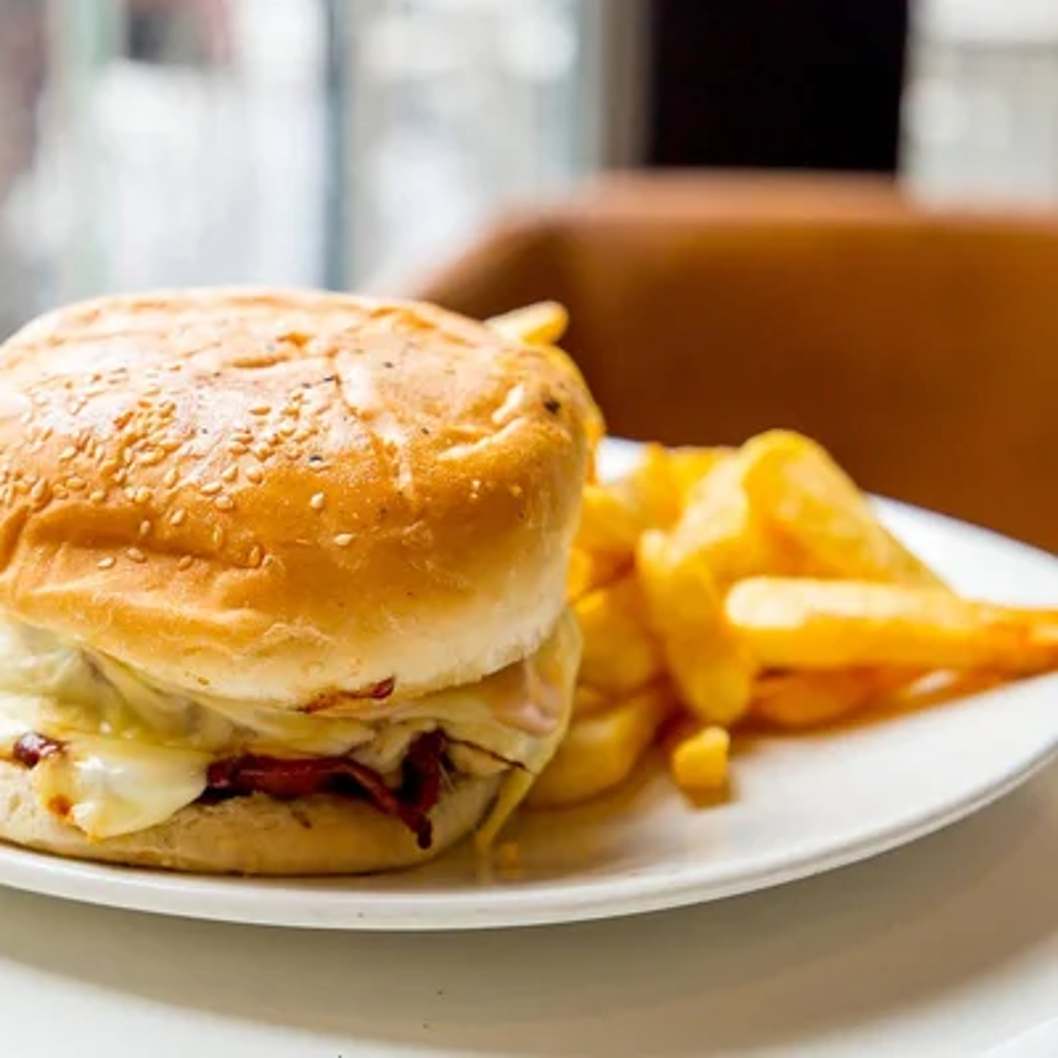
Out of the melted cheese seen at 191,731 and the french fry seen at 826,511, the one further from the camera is the french fry.
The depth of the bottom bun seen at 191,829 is 43.1 cm.
